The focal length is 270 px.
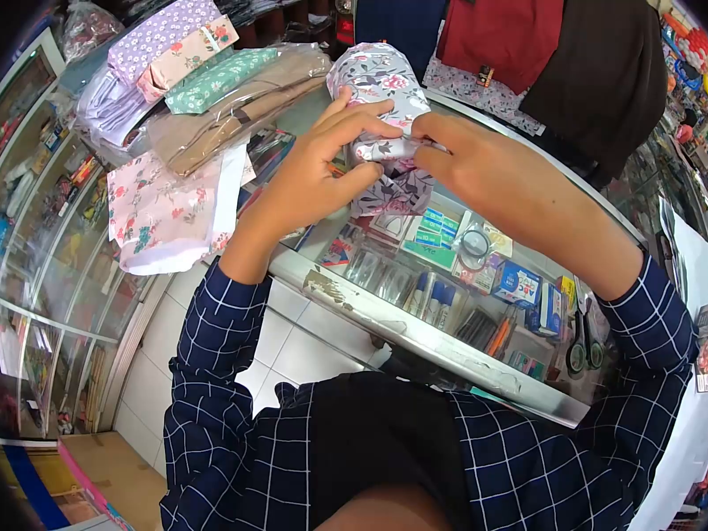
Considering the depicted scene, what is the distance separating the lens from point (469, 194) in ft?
0.463

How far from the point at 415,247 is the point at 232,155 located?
34.1 cm

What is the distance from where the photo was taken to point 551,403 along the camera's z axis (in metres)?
0.208

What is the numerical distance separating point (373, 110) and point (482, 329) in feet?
1.314

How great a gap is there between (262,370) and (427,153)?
1.282m

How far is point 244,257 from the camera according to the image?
21.7 centimetres

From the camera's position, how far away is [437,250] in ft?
1.587

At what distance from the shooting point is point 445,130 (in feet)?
0.492

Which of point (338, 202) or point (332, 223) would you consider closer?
point (338, 202)

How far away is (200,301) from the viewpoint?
0.231m

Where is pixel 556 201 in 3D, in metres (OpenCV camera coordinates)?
(0.115, -0.038, 0.120)

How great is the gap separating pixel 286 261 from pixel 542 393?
30.2 centimetres

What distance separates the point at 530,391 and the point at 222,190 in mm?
410

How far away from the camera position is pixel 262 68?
0.321 metres

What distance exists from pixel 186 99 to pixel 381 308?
1.169ft

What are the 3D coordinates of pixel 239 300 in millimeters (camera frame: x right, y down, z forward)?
(-106, 32, 236)

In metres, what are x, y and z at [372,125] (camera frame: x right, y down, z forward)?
(0.013, -0.108, 0.189)

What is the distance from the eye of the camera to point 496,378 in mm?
222

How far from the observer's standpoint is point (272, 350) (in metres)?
1.241
